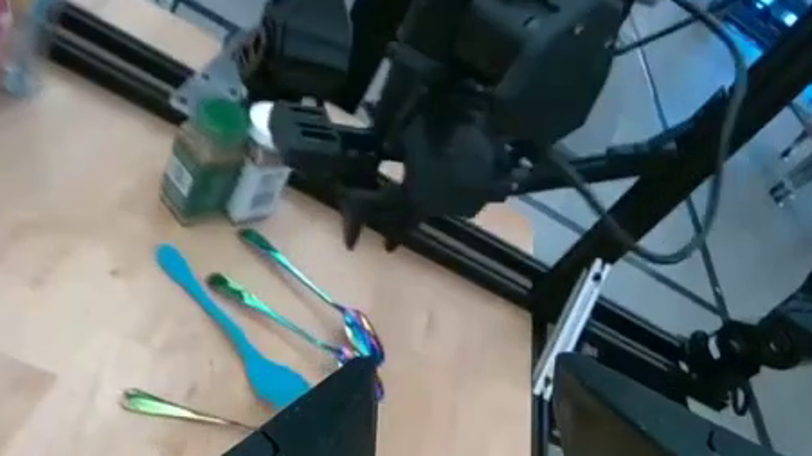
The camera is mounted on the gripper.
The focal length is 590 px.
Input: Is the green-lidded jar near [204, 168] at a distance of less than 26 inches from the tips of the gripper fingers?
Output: Yes.
